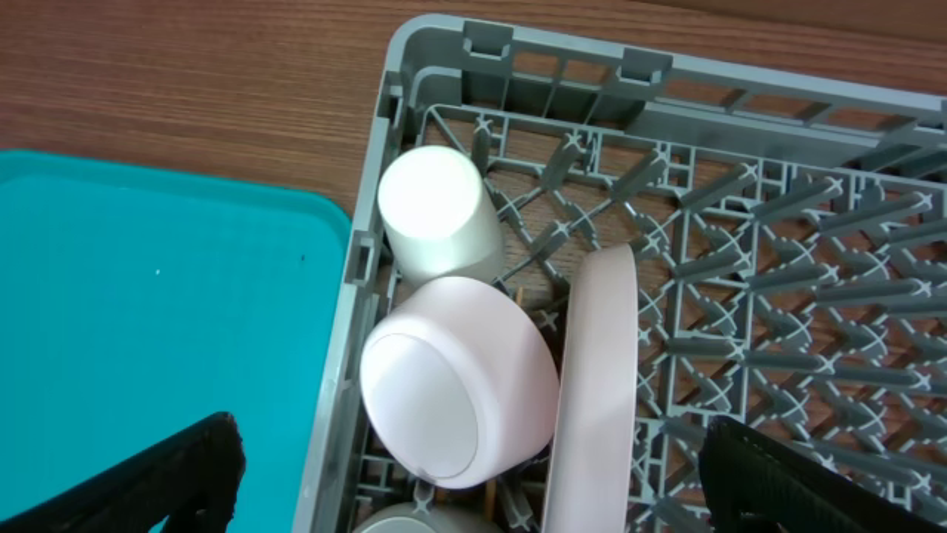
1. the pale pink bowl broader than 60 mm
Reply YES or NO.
YES
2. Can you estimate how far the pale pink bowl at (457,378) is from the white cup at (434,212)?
88 mm
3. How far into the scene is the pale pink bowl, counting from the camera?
240 mm
